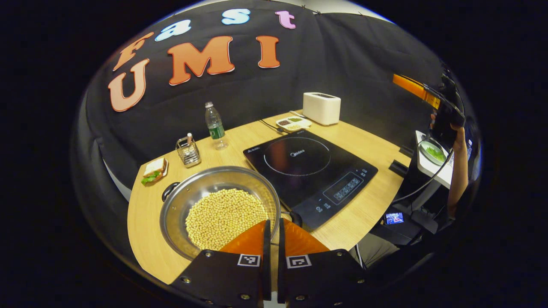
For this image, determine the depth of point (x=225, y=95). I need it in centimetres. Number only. 63.6
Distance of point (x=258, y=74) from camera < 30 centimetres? No.
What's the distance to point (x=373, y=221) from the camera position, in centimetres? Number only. 22.2
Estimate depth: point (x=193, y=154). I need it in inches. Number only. 18.4
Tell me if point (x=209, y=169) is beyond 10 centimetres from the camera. Yes.
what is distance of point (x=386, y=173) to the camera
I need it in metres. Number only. 0.344
